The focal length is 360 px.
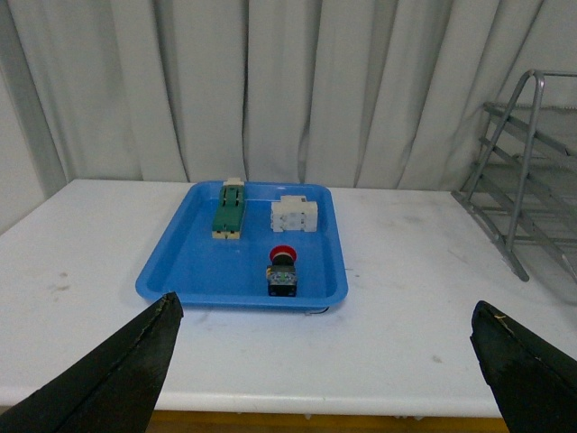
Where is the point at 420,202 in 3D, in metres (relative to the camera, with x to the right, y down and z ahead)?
(0.262, -0.038, 0.711)

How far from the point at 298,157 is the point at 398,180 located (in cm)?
21.5

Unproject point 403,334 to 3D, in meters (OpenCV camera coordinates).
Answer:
(0.136, 0.133, 0.425)

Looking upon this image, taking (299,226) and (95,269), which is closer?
(95,269)

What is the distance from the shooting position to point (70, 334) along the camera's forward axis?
0.412 meters

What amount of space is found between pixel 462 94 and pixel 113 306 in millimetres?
638

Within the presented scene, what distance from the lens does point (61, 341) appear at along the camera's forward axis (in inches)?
15.87

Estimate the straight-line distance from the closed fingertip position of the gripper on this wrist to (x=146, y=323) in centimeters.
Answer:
4.6

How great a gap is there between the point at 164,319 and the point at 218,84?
59.1 centimetres

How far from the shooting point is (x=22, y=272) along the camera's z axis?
50.0cm

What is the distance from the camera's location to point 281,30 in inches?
22.15

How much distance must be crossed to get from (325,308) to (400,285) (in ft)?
0.447

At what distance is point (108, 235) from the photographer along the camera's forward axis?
581mm

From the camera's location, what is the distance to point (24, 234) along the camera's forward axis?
583mm

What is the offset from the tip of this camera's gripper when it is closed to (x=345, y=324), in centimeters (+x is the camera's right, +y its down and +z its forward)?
(6.1, 10.3, 33.4)

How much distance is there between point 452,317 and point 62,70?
0.722 m

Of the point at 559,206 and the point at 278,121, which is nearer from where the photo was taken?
the point at 559,206

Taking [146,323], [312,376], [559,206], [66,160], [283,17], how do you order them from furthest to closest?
[66,160]
[283,17]
[559,206]
[312,376]
[146,323]

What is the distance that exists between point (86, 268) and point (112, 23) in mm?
388

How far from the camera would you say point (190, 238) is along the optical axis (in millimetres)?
576

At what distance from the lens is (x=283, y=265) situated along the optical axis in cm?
47.8

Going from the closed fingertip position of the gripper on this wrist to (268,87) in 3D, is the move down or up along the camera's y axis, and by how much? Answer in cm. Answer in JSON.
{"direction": "up", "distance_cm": 25.0}

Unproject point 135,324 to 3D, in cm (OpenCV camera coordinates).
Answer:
(-3.5, 2.4, 8.3)

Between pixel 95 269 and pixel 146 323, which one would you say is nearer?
pixel 146 323

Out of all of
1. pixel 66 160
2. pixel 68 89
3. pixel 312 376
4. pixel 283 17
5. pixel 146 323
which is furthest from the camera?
pixel 66 160

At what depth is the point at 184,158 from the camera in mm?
702

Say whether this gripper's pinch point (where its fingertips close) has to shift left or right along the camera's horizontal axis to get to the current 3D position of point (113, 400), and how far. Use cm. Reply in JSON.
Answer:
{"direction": "left", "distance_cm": 4.3}
